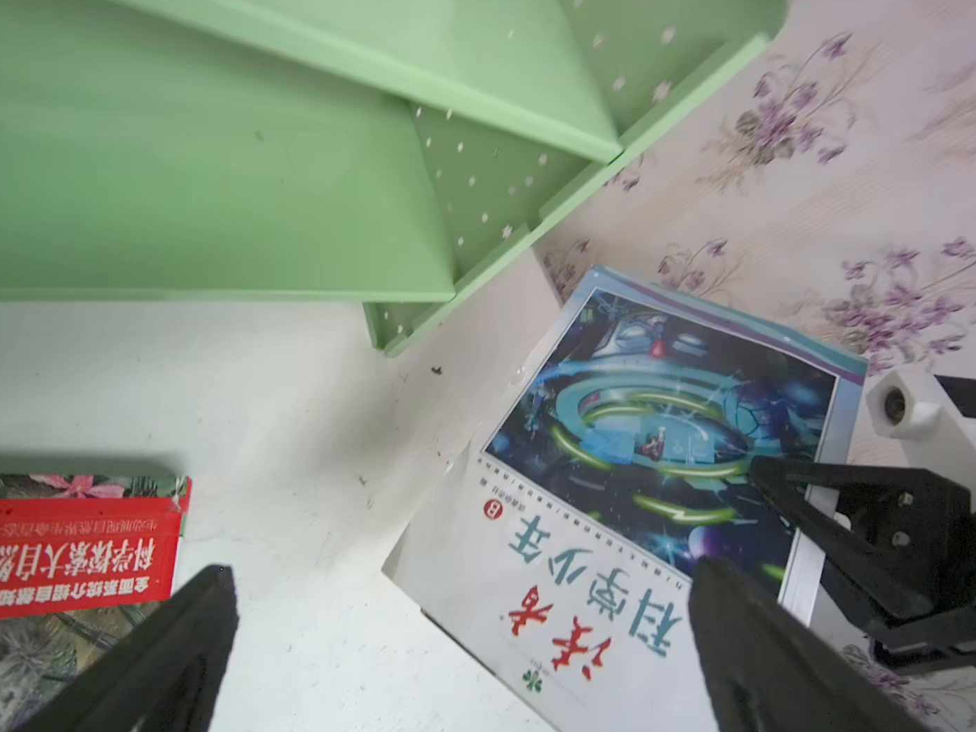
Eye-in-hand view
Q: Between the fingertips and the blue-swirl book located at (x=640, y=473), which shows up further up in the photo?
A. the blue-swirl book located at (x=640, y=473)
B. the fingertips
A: A
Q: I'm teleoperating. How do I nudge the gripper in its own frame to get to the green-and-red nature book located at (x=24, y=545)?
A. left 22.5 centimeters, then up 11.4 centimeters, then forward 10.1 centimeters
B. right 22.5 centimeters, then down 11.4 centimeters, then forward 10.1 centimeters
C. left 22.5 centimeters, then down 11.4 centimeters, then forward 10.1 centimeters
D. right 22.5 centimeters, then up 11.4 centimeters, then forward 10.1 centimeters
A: C
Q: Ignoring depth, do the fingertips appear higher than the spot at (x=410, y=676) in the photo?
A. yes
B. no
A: A
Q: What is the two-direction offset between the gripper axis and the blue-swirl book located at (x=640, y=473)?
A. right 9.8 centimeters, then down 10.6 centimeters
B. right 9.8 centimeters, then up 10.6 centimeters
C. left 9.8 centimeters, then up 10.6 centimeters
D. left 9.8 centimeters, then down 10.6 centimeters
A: A
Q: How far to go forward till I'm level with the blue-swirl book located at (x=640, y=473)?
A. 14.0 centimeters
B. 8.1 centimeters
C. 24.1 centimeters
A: A
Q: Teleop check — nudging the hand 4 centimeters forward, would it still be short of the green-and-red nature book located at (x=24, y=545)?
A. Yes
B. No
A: A
